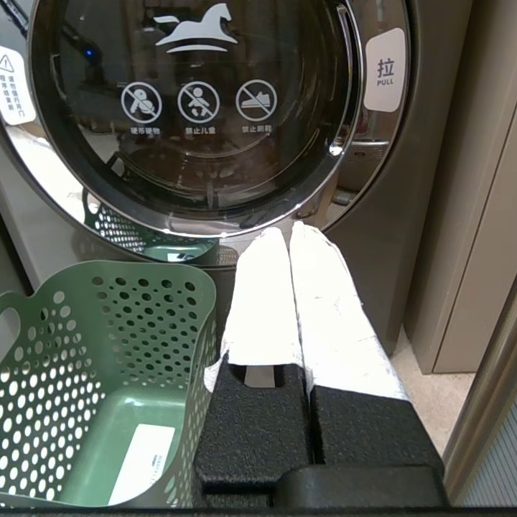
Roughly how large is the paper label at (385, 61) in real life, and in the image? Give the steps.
True span ≈ 9.3 cm
Edges: (384, 111), (386, 32)
Span in pixels = √((386 - 384)² + (111 - 32)²) = 79 px
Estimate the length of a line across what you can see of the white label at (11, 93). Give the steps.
True span ≈ 9.5 cm
Edges: (0, 45), (19, 124)
Span in pixels = √((19 - 0)² + (124 - 45)²) = 81 px
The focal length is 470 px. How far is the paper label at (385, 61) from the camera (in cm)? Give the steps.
Depth = focal length × true span / span in pixels = 470 × 9.3 / 79 = 55.3 cm
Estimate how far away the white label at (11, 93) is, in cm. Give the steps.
Depth = focal length × true span / span in pixels = 470 × 9.5 / 81 = 55.1 cm
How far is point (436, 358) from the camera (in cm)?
89.9
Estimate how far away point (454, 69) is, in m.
0.598
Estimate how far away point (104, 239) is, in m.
0.725
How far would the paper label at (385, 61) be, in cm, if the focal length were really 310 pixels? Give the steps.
Depth = focal length × true span / span in pixels = 310 × 9.3 / 79 = 36.5 cm
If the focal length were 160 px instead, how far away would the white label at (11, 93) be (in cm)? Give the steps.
Depth = focal length × true span / span in pixels = 160 × 9.5 / 81 = 18.8 cm
